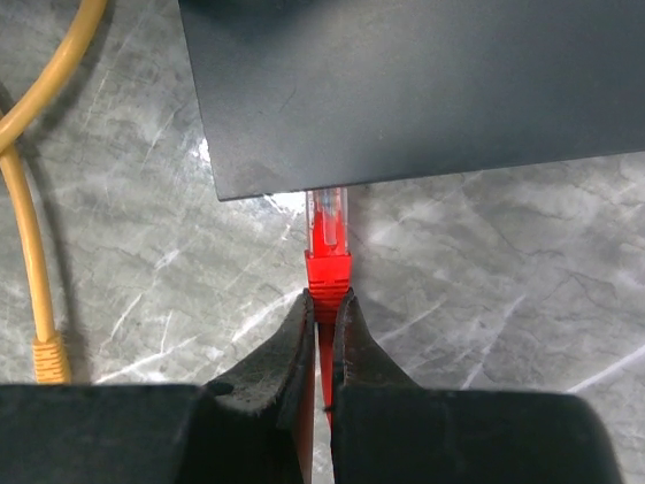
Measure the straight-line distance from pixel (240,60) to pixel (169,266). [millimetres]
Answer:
Straight line: 79 mm.
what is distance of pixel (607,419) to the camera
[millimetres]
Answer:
147 mm from the camera.
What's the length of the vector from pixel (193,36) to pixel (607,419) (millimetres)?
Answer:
~173 mm
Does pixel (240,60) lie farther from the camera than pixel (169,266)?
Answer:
no
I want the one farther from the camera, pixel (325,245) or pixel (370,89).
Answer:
Pixel (325,245).
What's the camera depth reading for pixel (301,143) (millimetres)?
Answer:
Maybe 115 mm.
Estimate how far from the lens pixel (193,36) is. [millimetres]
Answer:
112 mm from the camera.
